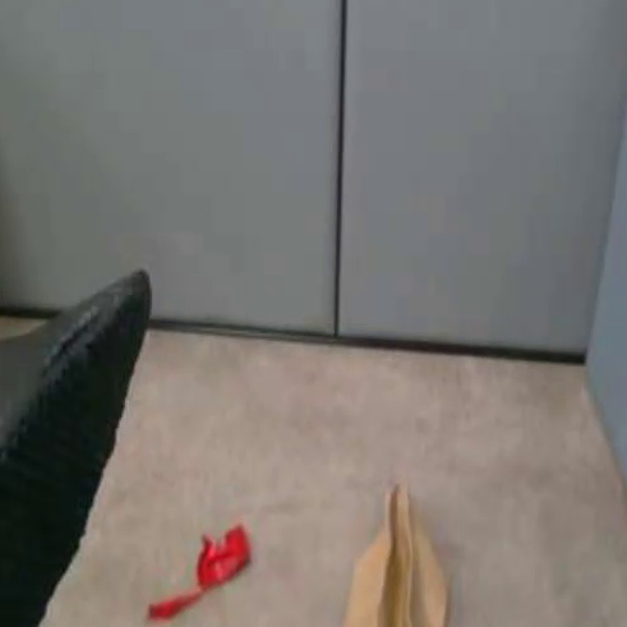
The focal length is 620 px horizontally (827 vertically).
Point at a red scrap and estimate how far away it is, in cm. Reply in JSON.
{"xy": [204, 570], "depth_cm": 62.5}
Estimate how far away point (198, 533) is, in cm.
66.7
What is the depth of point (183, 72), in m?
0.847
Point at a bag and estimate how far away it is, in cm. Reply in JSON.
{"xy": [396, 591], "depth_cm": 60.7}
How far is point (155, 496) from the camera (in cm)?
70.0
